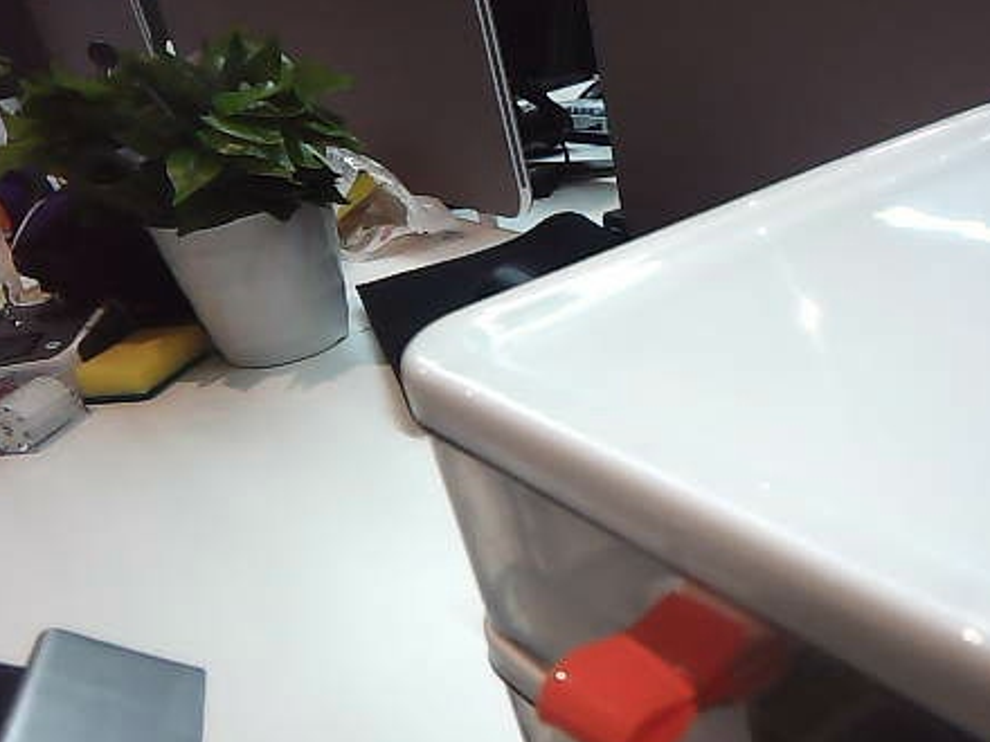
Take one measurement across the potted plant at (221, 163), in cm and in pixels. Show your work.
Actual size ≈ 18.9 cm
Opposite edges: (157, 242), (306, 61)
Apparent size = √((306 − 157)² + (242 − 61)²) = 234 px
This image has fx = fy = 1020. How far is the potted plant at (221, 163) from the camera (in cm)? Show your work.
Distance = focal length × actual size ÷ apparent size = 1020 × 18.9 ÷ 234 = 82.4 cm
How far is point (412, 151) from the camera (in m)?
1.227
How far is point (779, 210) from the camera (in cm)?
17.8
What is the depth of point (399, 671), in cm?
49.7
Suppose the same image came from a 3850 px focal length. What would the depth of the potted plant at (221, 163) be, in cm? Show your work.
Distance = focal length × actual size ÷ apparent size = 3850 × 18.9 ÷ 234 = 311.0 cm
